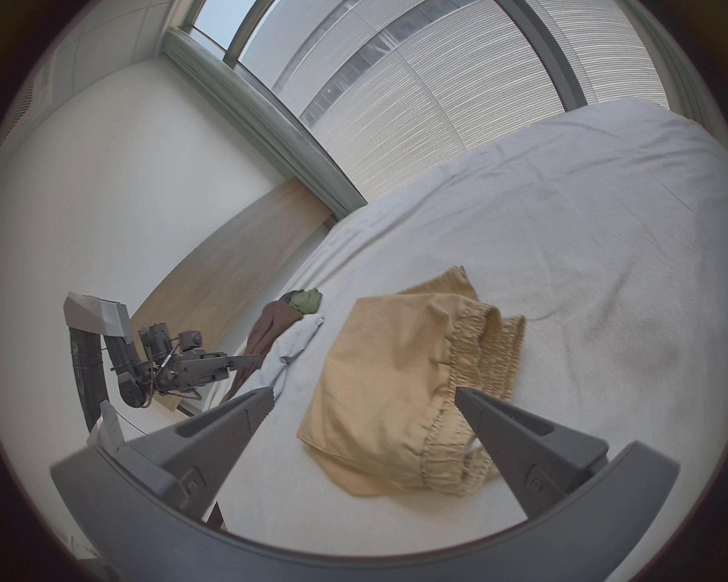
Which object, the point at <372, 473> or the point at <297, 197>, has more distance to the camera?
=> point at <297, 197>
Which object, the point at <256, 203> or the point at <518, 199>, has more distance to the camera?
=> point at <256, 203>
Which object, the point at <534, 351> or the point at <496, 129>, has more distance to the camera?
=> point at <496, 129>
